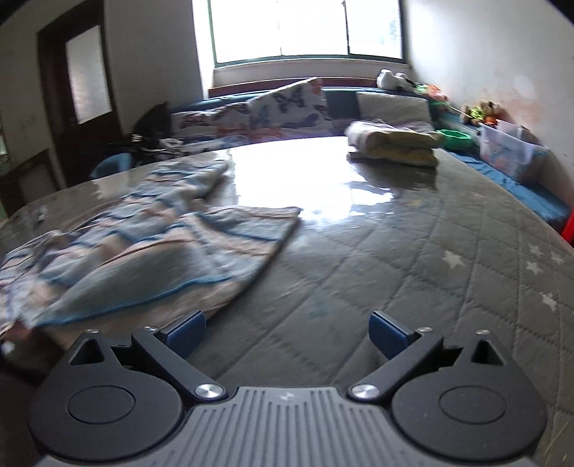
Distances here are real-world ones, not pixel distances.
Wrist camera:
### Judging from the image, how far is the spot at (307, 306) from the spot at (500, 154)?
The spot at (500, 154) lies at a distance from the spot at (307, 306) of about 1.659 metres.

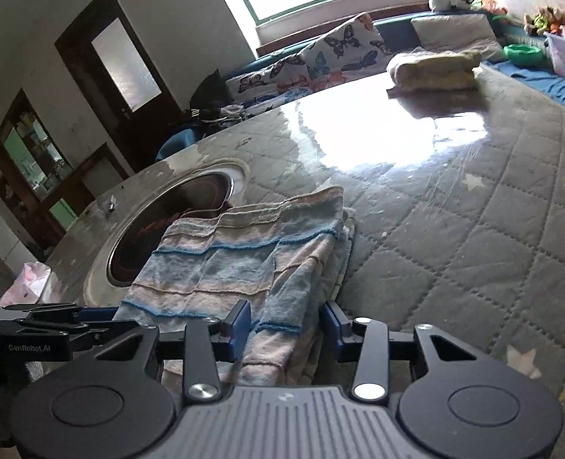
### Judging from the image, how far is the spot at (126, 160) from the spot at (89, 116)?
The spot at (89, 116) lies at a distance from the spot at (126, 160) of about 0.653 metres.

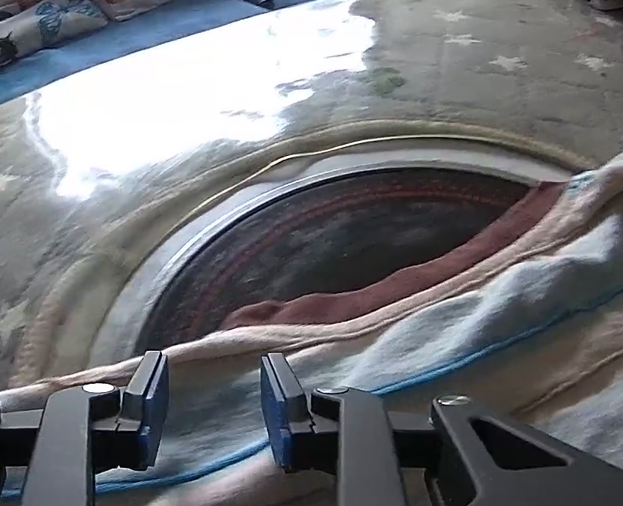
### Judging from the image, how far is the spot at (329, 48) from the spot at (536, 53)?
The spot at (536, 53) lies at a distance from the spot at (329, 48) of about 0.153 metres.

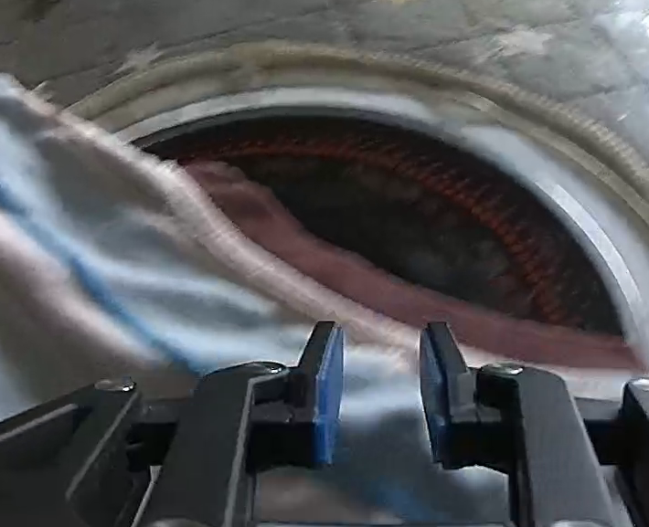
### Judging from the image, how far is the spot at (268, 185) from the spot at (584, 195)?
The spot at (584, 195) lies at a distance from the spot at (268, 185) of about 0.114 metres.

